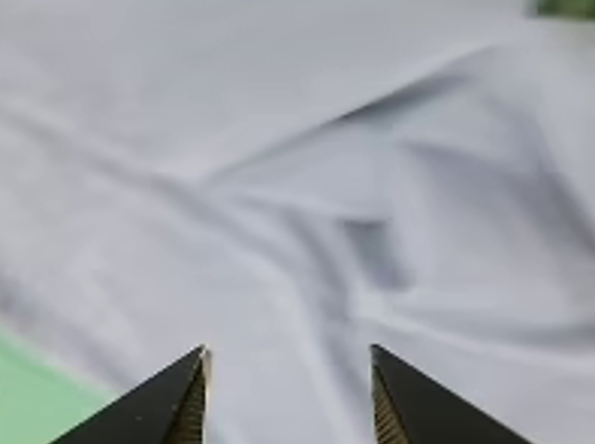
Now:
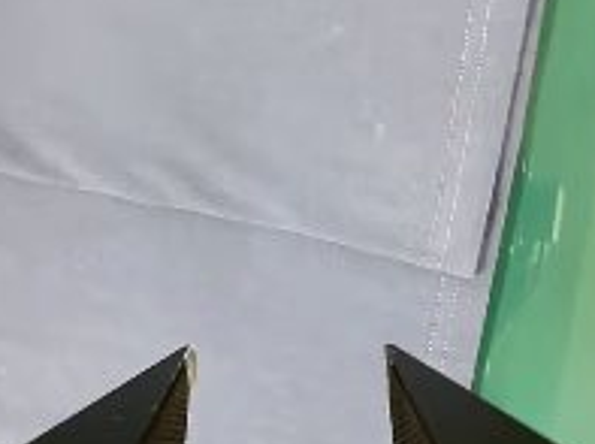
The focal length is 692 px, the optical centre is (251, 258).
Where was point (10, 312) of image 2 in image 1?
[180, 330]
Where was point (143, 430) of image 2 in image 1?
on the gripper
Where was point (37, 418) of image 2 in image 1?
hidden
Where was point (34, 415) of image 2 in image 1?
hidden
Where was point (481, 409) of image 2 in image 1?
on the gripper
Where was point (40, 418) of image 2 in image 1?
hidden
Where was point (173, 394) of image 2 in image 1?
on the gripper
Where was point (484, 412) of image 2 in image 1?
on the gripper
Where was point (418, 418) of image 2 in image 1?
on the gripper
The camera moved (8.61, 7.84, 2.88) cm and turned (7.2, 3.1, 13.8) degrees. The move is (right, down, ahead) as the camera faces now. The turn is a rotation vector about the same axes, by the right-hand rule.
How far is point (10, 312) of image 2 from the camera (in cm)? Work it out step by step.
Match in image 1: (180, 330)
Lens distortion: small
Without the rotation = (180, 330) rotated by (-7.2, -3.1, -13.8) degrees = (171, 440)
Shift in x = 171 - 10 = 161 px
Pixels from centre = 171 - 251 = -80 px
Depth = (focal length * move right - pixels from centre * move ahead) / shift = (692 * 8.61 - (-80) * 2.88) / 161 = (5958.12 - (-230.4)) / 161 = 6188.52 / 161 = 38.4 cm
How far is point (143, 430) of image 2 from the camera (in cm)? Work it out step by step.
Match in image 1: it moves with the camera, so can't triangulate
Estimated depth ≈ 12.7 cm
